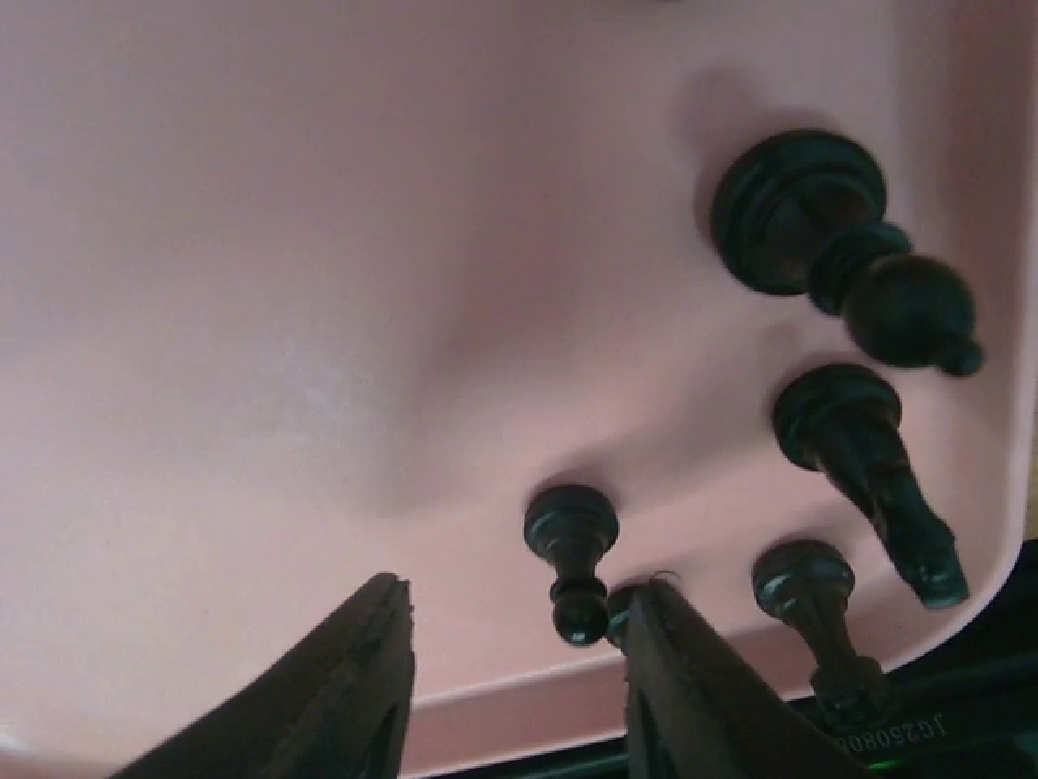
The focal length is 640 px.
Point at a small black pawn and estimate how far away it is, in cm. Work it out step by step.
Location: (571, 555)
Edges: (556, 487), (606, 631)
Size in pixels = sqrt((606 - 556)^2 + (631 - 487)^2) = 152 px
Real size: about 2.4 cm
Depth = focal length * real size / size in pixels = 640 * 2.4 / 152 = 10.1 cm
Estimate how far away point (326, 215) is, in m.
0.08
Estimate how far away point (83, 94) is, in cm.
7.1
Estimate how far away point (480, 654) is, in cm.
13.3
